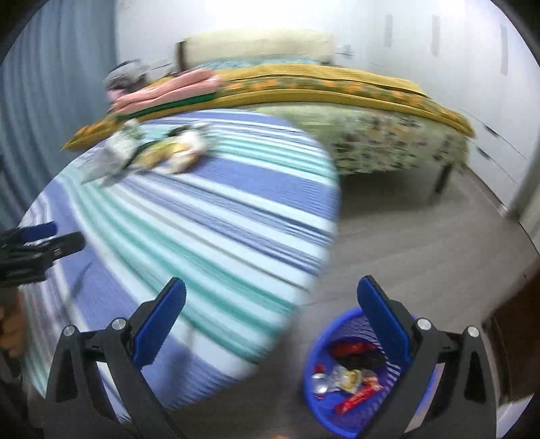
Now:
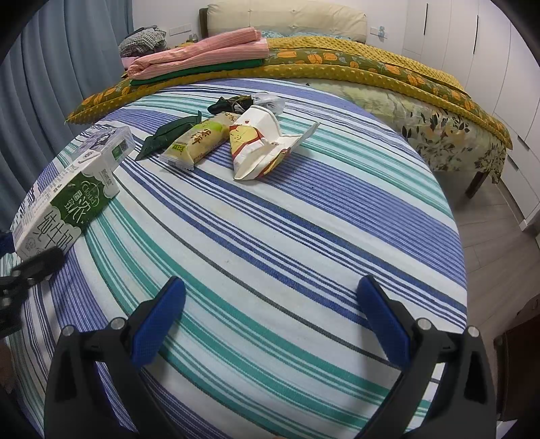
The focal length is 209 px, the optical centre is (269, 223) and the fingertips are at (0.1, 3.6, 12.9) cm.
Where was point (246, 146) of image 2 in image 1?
[175, 154]
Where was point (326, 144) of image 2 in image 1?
[234, 148]
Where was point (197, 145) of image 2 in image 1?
[151, 157]
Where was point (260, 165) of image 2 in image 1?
[182, 165]
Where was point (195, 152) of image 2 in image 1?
[150, 161]
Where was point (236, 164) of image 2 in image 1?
[168, 165]
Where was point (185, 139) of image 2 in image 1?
[144, 154]
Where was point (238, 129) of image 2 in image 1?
[174, 145]
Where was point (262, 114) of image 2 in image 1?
[191, 134]
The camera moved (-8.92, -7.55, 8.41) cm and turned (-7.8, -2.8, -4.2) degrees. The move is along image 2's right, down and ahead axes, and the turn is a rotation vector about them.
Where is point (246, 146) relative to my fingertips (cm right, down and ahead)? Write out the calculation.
Match in image 1: (175, 154)
Lens distortion: too large to triangulate
Estimated depth ≈ 16.3 cm
Right of the camera ≈ -1.9 cm
Down from the camera ≈ -6.3 cm
From the fingertips = (right, down, depth) - fingertips = (-1.9, -6.3, 16.3) - (0.1, 3.6, 12.9) = (-2.0, -9.9, 3.4) cm
Between the fingers? no
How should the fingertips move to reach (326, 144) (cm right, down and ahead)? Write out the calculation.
Match in image 1: (234, 148)
Lens distortion: too large to triangulate
Estimated depth ≈ 20.0 cm
Right of the camera ≈ 5.9 cm
Down from the camera ≈ -8.1 cm
From the fingertips = (right, down, depth) - fingertips = (5.9, -8.1, 20.0) - (0.1, 3.6, 12.9) = (5.8, -11.7, 7.1) cm
Between the fingers? no
